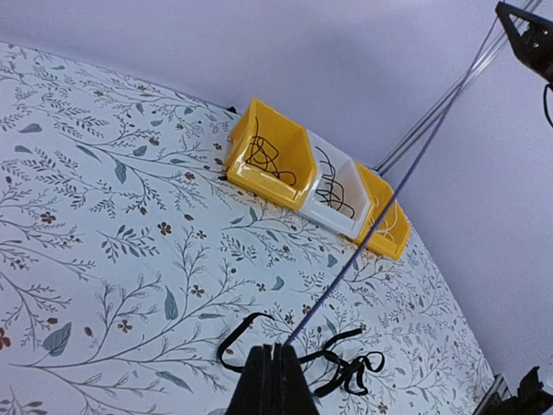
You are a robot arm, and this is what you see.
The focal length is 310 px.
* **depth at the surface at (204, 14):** 47.3 cm.
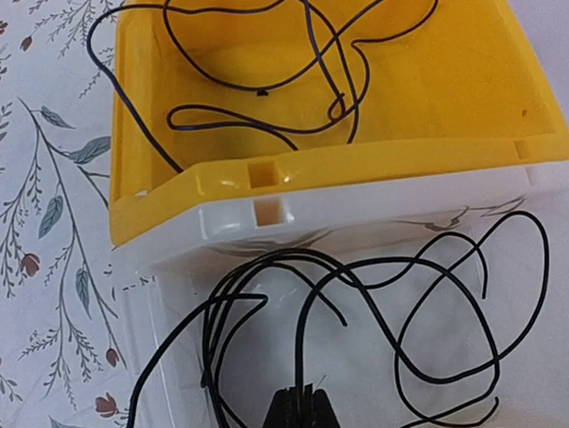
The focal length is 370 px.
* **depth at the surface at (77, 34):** 18.4 cm.
